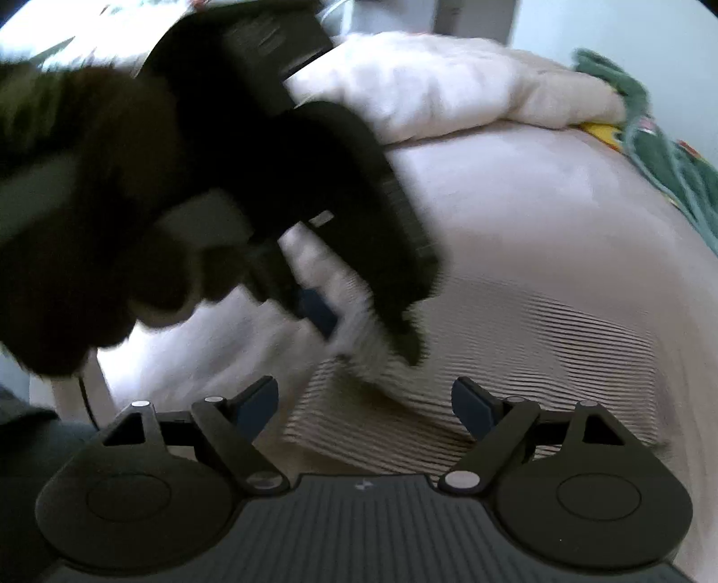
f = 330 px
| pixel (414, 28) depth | 1901 mm |
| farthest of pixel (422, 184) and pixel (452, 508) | pixel (422, 184) |
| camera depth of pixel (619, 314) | 301 mm |
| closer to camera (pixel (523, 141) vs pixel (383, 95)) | pixel (383, 95) |
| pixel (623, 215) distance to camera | 452 mm |
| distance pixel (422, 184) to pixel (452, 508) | 406 mm |
